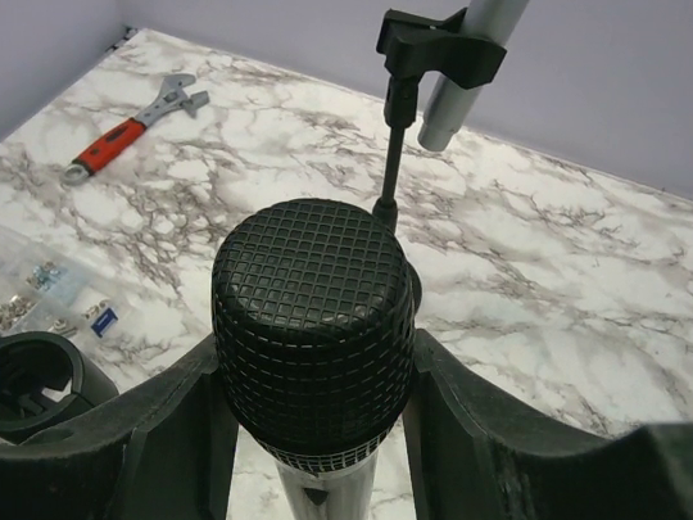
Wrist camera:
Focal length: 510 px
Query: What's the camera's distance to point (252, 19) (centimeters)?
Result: 78.0 centimeters.
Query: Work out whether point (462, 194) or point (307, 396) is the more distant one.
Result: Point (462, 194).
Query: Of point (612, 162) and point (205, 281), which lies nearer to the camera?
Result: Point (205, 281).
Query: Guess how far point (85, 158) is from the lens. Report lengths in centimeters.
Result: 66.1 centimeters.
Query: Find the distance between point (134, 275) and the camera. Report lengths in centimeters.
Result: 57.9 centimeters.
